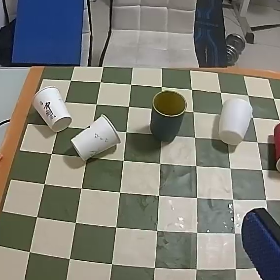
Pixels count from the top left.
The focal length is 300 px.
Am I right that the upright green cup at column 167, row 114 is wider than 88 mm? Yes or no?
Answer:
no
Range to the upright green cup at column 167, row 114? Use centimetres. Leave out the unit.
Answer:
67.2
